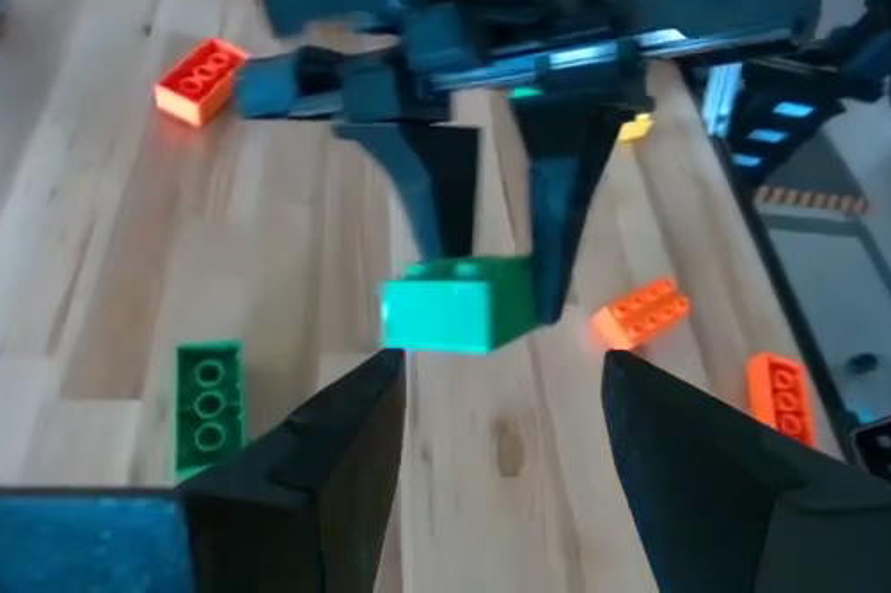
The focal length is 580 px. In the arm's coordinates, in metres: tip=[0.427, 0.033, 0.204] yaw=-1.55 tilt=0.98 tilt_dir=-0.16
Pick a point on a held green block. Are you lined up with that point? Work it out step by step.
Held green block: pixel (457, 302)
Where the gripper would land if it went straight down: (369, 563)
Gap right in the picture ≈ 0.001 m
Gap up in the picture ≈ 0.048 m
Picture right, in the arm's axes = (cos(yaw), sin(yaw)) = (cos(-1.55), sin(-1.55)) = (0.021, -1.000)
Picture up, in the arm's axes = (-sin(yaw), cos(yaw)) = (1.000, 0.021)
Move = gap right · picture right + gap up · picture up = 0.001 · (0.021, -1.000) + 0.048 · (1.000, 0.021) = (0.048, 0.000) m
Goal = tip + move = (0.427, 0.033) + (0.048, 0.000) = (0.475, 0.033) m
Distance to move = √(0.048² + 0.000²) = 0.048 m
Lined up (within 0.02 m)? 0.048 ≥ 0.02, so no
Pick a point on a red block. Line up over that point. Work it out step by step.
Red block: pixel (203, 77)
Where the gripper would land if it went straight down: (369, 563)
Gap right in the picture ≈ -0.148 m
Gap up in the picture ≈ 0.295 m
Picture right, in the arm's axes = (cos(yaw), sin(yaw)) = (cos(-1.55), sin(-1.55)) = (0.021, -1.000)
Picture up, in the arm's axes = (-sin(yaw), cos(yaw)) = (1.000, 0.021)
Move = gap right · picture right + gap up · picture up = -0.148 · (0.021, -1.000) + 0.295 · (1.000, 0.021) = (0.292, 0.154) m
Goal = tip + move = (0.427, 0.033) + (0.292, 0.154) = (0.719, 0.187) m
Distance to move = √(0.292² + 0.154²) = 0.330 m
Lined up before the move (within 0.02 m)? 0.330 ≥ 0.02, so no
